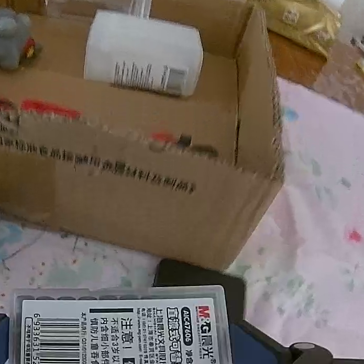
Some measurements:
the camera and the white bottle at <142, 53> less than 10 cm apart? Yes or no?
No.

What's the z-distance of the cardboard box at <82, 166> from the camera? (in cm) Number only.
16.7

Taking point <277, 170> as the closer one, how much farther is point <351, 48>? (in cm) Number only.
39.8

Find the distance between point <341, 276> and the camera. (in cm) Number only.
24.3

